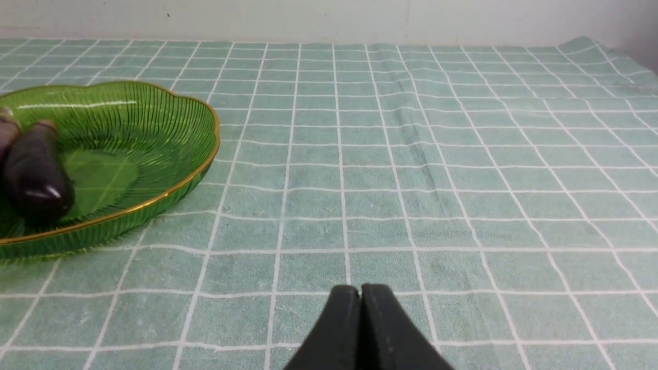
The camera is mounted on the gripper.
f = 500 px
**Question:** Answer this for the image: the surface at (238, 163) closer to the camera than the surface at (416, 89)?
[A] No
[B] Yes
**Answer:** [B]

**Question:** what depth is the surface at (214, 145) at
[A] 84 mm
[B] 183 mm
[C] 397 mm
[D] 863 mm
**Answer:** [C]

**Question:** So how far away from us is the surface at (289, 160) in this picture?
[A] 457 mm
[B] 220 mm
**Answer:** [A]

**Question:** Tell me if the surface at (215, 250) is beyond 500 mm from the camera.
[A] Yes
[B] No
**Answer:** [B]

**Question:** depth of the surface at (256, 67)
[A] 1907 mm
[B] 1119 mm
[C] 3252 mm
[D] 656 mm
**Answer:** [D]

**Question:** Does the gap between the lens and the surface at (331, 30) exceed 440 mm?
[A] Yes
[B] No
**Answer:** [A]

